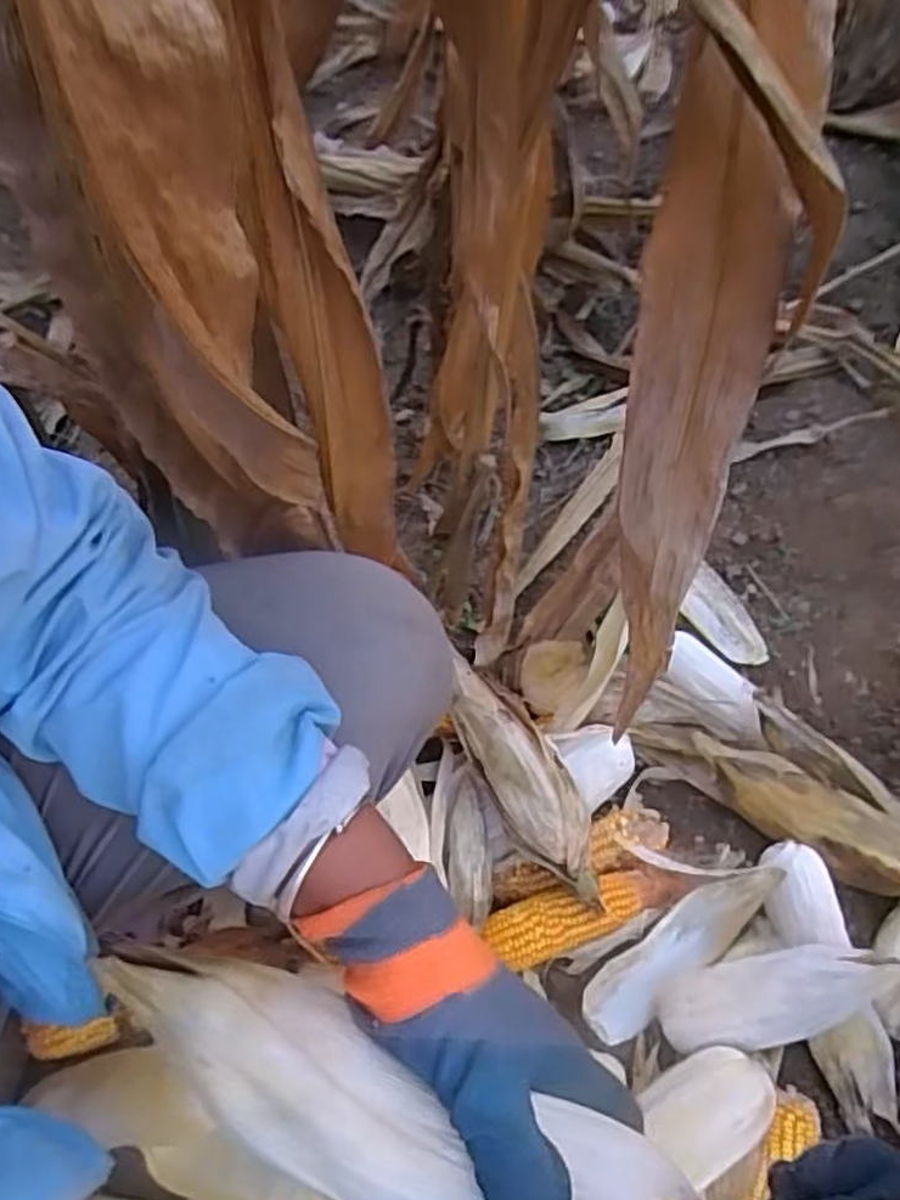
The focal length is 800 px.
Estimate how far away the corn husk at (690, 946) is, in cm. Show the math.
Edges: (594, 1033), (769, 867)
Physical size ≈ 20.4 cm
Size in pixels = √((769 - 594)² + (1033 - 867)²) = 241 px
Distance from the camera = focal length × physical size / size in pixels = 800 × 20.4 / 241 = 67.7 cm
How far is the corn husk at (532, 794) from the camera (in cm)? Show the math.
Edges: (455, 651), (594, 905)
Physical size ≈ 25.8 cm
Size in pixels = √((594 - 455)² + (905 - 651)²) = 290 px
Distance from the camera = focal length × physical size / size in pixels = 800 × 25.8 / 290 = 71.2 cm
